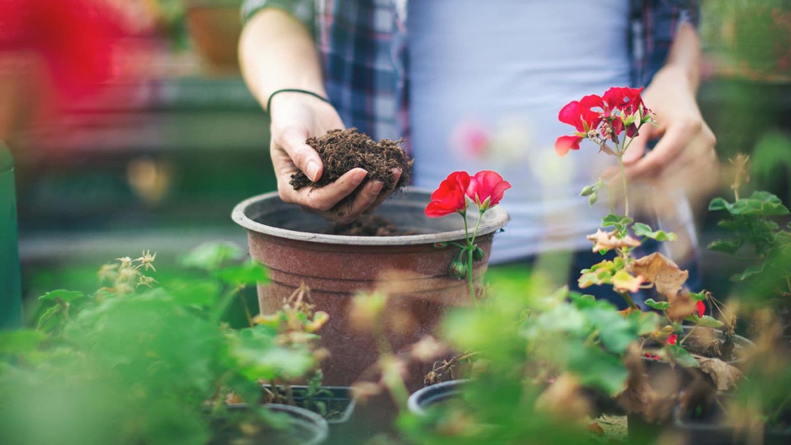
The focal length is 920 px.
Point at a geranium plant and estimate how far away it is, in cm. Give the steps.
Location: (626, 232)
Endpoints: (588, 97), (683, 365)
Apparent size = √((683 - 588)² + (365 - 97)²) = 284 px
Actual size ≈ 25.2 cm
Depth = focal length × actual size / apparent size = 920 × 25.2 / 284 = 81.6 cm
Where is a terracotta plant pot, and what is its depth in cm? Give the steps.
Location: (365, 272)
Endpoints: (253, 257), (481, 281)
Apparent size = √((481 - 253)² + (281 - 257)²) = 229 px
Actual size ≈ 22.9 cm
Depth = focal length × actual size / apparent size = 920 × 22.9 / 229 = 92.0 cm
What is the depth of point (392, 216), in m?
1.139
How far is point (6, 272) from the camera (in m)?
0.847
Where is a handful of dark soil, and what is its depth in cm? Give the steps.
Location: (355, 157)
Endpoints: (293, 174), (414, 161)
Apparent size = √((414 - 293)² + (174 - 161)²) = 122 px
Actual size ≈ 12.9 cm
Depth = focal length × actual size / apparent size = 920 × 12.9 / 122 = 97.3 cm
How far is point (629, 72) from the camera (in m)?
1.335
